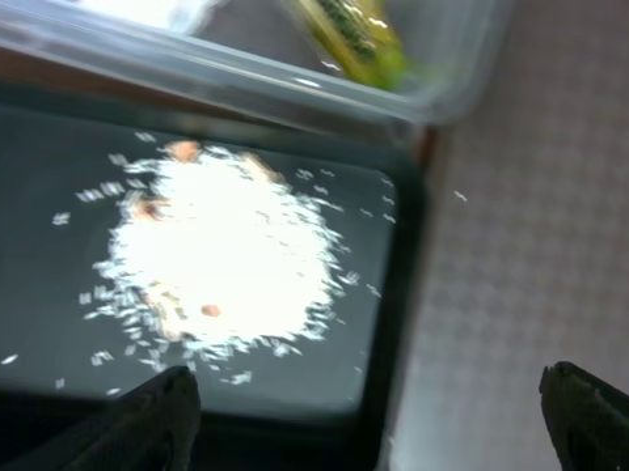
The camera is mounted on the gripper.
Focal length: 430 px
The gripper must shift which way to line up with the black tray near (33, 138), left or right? left
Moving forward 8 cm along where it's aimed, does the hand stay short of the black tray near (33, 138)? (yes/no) yes
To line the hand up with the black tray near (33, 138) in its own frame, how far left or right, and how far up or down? left: 17.6 cm and up: 2.1 cm
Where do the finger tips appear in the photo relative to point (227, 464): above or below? above
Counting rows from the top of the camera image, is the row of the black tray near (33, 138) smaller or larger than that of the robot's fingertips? smaller
